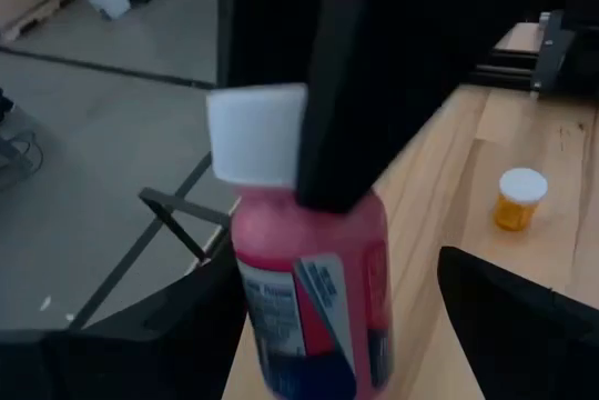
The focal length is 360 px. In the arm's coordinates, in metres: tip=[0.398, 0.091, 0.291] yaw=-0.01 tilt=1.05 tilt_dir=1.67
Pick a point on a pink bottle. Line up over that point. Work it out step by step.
Pink bottle: at (312, 282)
Where the gripper would land: (352, 266)
Offset right in the picture ~ -0.007 m
Offset up in the picture ~ -0.018 m
Picture right, in the arm's axes = (cos(yaw), sin(yaw)) = (cos(-0.01), sin(-0.01)) = (1.000, -0.010)
Picture up, in the arm's axes = (-sin(yaw), cos(yaw)) = (0.010, 1.000)
Move = offset right * picture right + offset up * picture up = -0.007 * (1.000, -0.010) + (-0.018) * (0.010, 1.000) = (-0.007, -0.018) m
Goal = tip + move = (0.398, 0.091) + (-0.007, -0.018) = (0.391, 0.073) m
Distance to move = sqrt((-0.007)**2 + (-0.018)**2) = 0.019 m
Lined up before the move (within 0.02 m)? 0.019 < 0.02, so yes
